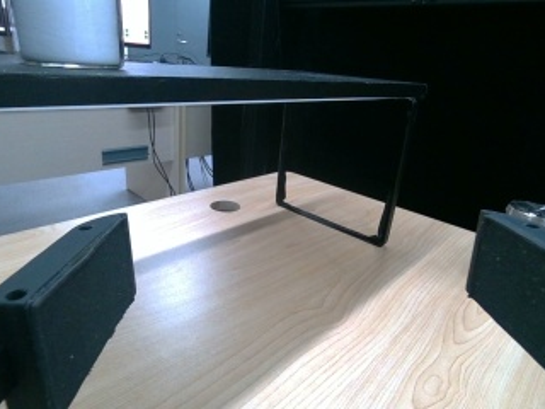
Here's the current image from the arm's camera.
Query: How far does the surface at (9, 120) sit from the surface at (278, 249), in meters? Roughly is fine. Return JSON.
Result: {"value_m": 1.5}
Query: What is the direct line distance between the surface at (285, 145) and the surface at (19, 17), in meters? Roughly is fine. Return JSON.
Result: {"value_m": 0.6}
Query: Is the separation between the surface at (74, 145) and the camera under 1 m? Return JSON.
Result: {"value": false}
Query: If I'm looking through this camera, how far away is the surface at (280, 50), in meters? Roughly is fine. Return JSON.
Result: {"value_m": 1.8}
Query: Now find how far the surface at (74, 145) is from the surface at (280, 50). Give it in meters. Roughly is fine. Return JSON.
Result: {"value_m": 1.1}
